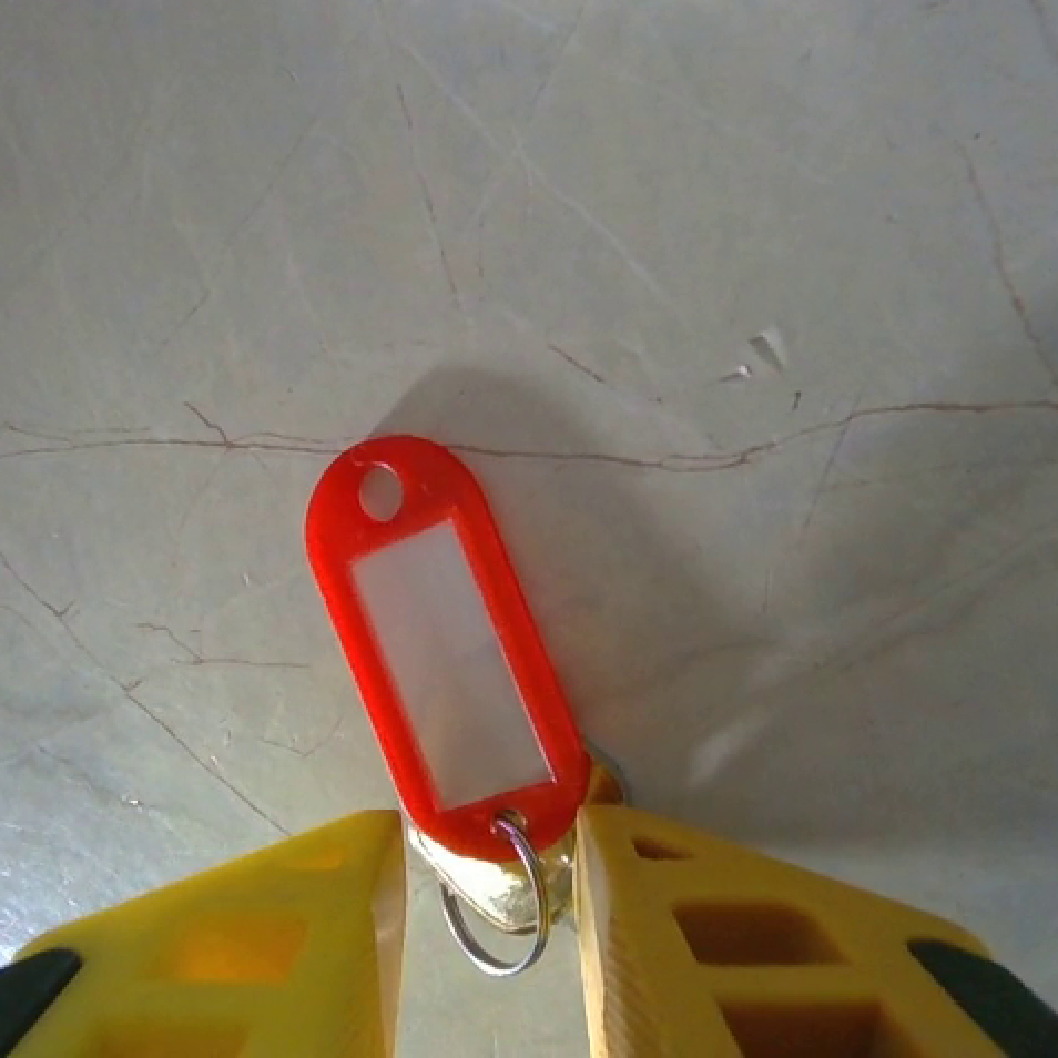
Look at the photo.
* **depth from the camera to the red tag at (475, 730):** 9.9 centimeters
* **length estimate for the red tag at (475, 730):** 4.4 centimeters
